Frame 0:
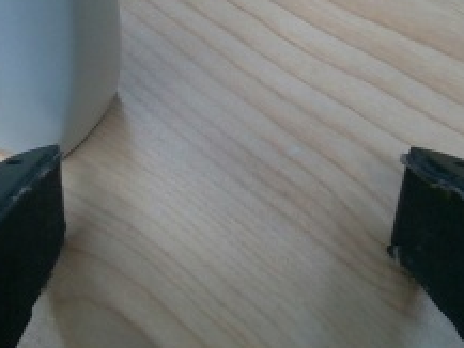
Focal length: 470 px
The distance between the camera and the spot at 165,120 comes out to 11.8 centimetres.
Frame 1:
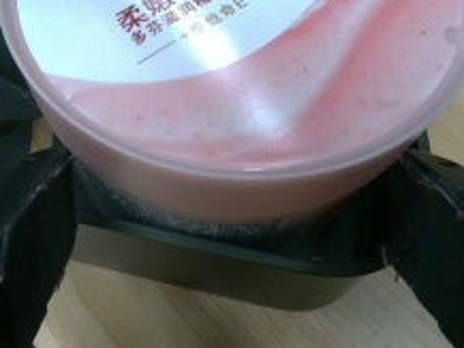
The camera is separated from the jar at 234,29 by 8.8 centimetres.
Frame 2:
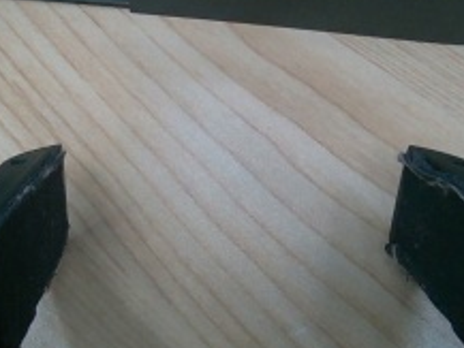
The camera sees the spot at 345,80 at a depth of 12.8 centimetres.
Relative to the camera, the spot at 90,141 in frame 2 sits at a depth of 11.4 centimetres.
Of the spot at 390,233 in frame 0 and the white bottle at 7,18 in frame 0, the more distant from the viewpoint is the spot at 390,233 in frame 0.
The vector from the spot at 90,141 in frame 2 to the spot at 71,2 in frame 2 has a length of 5.0 centimetres.
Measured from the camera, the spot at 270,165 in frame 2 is 11.5 centimetres away.
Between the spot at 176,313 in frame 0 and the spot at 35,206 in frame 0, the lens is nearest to the spot at 35,206 in frame 0.
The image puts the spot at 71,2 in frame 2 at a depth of 13.4 centimetres.
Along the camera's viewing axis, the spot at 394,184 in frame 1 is 9.3 centimetres out.
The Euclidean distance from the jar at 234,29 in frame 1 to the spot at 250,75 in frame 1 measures 1.1 centimetres.
